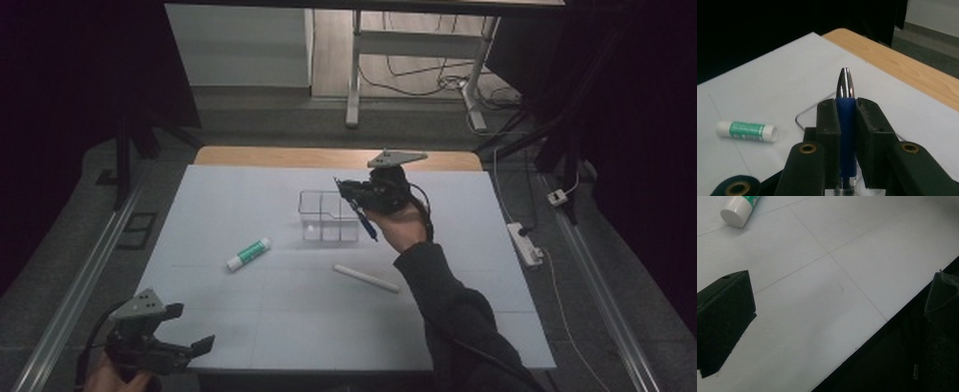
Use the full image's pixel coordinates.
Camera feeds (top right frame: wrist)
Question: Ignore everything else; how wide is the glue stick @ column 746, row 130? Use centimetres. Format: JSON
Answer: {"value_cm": 2.5}

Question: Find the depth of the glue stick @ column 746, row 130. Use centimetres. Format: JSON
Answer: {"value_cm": 31.4}

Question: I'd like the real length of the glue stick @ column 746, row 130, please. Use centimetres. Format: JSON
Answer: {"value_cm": 9.8}

